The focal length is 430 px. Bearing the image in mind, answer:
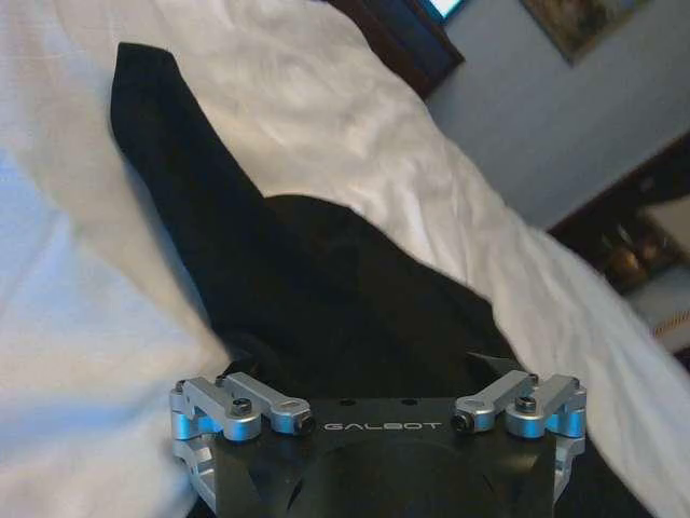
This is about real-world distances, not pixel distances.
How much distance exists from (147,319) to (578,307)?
3.267ft

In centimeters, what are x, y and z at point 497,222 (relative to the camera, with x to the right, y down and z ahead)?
(34.5, -9.7, 97.5)

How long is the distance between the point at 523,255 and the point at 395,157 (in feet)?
1.612

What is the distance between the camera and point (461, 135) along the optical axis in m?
3.363

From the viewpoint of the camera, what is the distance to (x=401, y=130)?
780mm

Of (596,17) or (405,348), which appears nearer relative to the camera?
(405,348)

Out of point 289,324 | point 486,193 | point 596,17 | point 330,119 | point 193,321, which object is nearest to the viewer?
point 193,321

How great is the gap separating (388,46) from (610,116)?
70.75 inches

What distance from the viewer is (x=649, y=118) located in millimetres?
3138

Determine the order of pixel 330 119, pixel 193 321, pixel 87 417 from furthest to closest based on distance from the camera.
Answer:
pixel 330 119 > pixel 193 321 > pixel 87 417

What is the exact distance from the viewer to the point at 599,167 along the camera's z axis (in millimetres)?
3348

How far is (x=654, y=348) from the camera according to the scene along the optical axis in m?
1.044

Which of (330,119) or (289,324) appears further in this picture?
(330,119)

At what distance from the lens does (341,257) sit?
0.284 m

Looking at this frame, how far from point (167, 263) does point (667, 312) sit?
2704 mm

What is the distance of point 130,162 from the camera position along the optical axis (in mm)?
197

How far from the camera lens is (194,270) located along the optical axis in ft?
0.616

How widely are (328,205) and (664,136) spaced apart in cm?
384.9

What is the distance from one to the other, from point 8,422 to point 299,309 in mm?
121

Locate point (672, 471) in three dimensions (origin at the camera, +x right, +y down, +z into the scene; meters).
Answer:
(0.573, 0.364, 0.746)

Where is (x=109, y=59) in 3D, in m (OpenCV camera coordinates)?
(-0.122, -0.105, 0.215)

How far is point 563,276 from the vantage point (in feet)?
3.749
